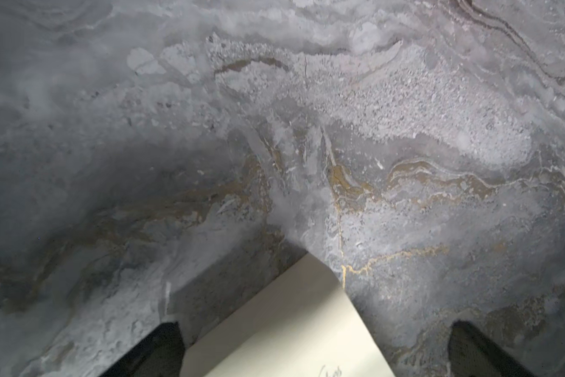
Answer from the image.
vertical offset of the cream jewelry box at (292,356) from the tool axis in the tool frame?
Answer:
27 mm down
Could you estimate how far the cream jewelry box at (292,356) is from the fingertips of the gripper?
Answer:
approx. 31 mm
